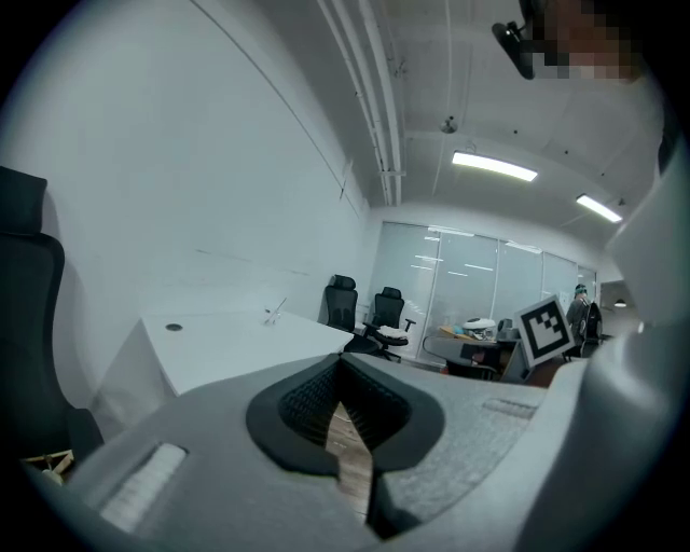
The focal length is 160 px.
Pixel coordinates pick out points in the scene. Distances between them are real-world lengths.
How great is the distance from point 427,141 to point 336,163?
1.869m

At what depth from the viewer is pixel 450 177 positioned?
2717mm

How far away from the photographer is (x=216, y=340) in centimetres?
50.3

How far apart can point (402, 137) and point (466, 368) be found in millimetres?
2730

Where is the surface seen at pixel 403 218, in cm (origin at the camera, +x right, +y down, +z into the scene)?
(116.4, -105.5, 292.3)

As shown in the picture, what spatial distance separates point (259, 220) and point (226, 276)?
0.385 meters

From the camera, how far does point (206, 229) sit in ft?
2.029

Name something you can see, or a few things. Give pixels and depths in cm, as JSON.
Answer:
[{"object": "cup", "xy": [273, 315], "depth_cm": 80.7}]

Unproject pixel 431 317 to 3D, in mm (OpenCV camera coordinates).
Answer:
(1558, 781, 2596)

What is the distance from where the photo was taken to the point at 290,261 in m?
1.251

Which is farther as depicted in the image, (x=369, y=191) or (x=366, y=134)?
(x=369, y=191)

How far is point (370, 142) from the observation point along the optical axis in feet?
8.011

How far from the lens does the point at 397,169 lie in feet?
6.568

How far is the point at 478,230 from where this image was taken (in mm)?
2492

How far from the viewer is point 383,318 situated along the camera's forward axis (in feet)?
8.198

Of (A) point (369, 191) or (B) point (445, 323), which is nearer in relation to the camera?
(B) point (445, 323)

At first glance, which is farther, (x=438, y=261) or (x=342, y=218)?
(x=438, y=261)

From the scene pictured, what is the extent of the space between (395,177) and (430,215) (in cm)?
109.4
